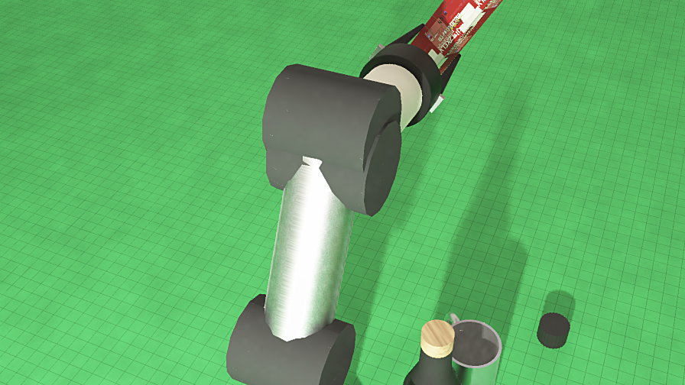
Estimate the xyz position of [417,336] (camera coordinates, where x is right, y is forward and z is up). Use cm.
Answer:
(9.6, 92.2, -18.7)

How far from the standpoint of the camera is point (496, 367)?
2.606 feet

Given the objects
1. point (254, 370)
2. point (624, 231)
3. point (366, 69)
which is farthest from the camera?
point (624, 231)

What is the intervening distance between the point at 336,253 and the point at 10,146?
86.1cm

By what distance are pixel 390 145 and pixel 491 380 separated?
0.339 metres

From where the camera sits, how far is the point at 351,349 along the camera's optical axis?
0.688m

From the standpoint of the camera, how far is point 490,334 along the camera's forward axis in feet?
2.674

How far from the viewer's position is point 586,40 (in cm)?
143.2

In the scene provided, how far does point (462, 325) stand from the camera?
0.823m

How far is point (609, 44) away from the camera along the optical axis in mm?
1418

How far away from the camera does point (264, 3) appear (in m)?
1.597

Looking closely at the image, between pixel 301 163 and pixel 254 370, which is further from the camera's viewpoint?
pixel 254 370

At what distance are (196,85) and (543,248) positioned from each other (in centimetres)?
72.4

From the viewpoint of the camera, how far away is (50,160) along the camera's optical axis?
3.986 ft

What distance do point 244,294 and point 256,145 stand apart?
327mm

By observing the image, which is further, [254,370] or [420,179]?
[420,179]

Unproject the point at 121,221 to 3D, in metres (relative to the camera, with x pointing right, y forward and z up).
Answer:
(-0.342, 1.100, -0.044)

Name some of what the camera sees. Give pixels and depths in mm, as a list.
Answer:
- cap (553, 330): 889 mm
- mug (475, 351): 854 mm
